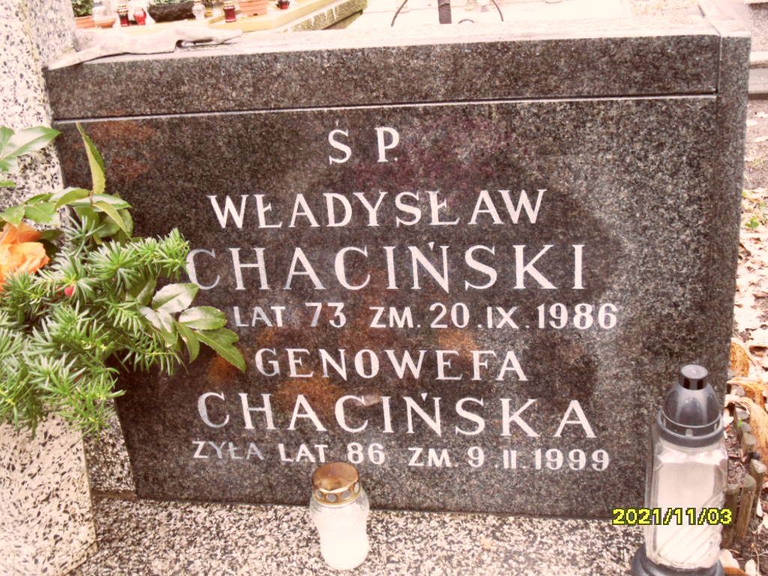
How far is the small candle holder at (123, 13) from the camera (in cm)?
537.5
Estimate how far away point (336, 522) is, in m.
1.040
